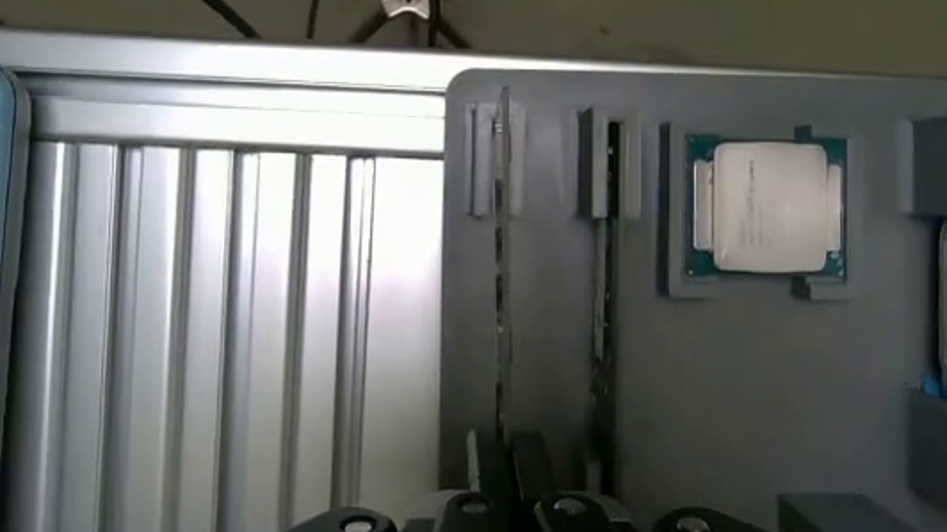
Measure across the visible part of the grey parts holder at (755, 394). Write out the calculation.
Actual size ≈ 17.1 cm
Edges: (441, 320), (932, 332)
Apparent size = √((932 − 441)² + (332 − 320)²) = 491 px
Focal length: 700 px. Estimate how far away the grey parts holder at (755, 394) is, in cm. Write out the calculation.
Distance = focal length × actual size ÷ apparent size = 700 × 17.1 ÷ 491 = 24.4 cm
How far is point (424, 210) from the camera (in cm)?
24.5
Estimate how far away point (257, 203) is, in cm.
24.4
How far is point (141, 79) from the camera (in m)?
0.24
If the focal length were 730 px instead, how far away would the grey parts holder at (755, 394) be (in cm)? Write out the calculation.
Distance = focal length × actual size ÷ apparent size = 730 × 17.1 ÷ 491 = 25.4 cm
